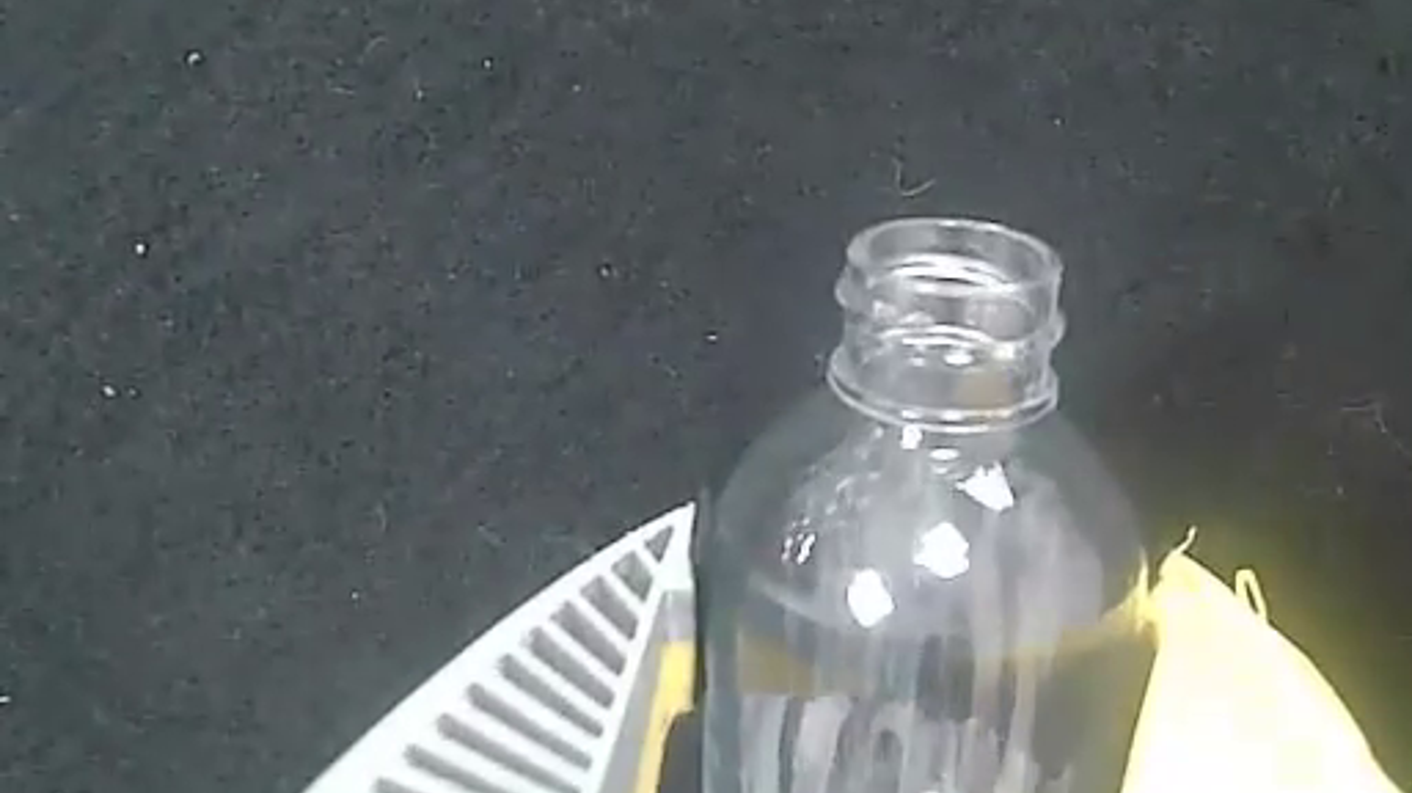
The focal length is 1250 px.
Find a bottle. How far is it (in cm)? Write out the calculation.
Location: (926, 648)
Edges: (703, 633), (1143, 633)
Size in the image = 1143 - 703 = 440 px
Actual size ≈ 4.2 cm
Depth = focal length × actual size / size in the image = 1250 × 4.2 / 440 = 11.9 cm
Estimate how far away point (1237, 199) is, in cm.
17.7
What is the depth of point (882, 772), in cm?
11.3
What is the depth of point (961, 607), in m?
0.110
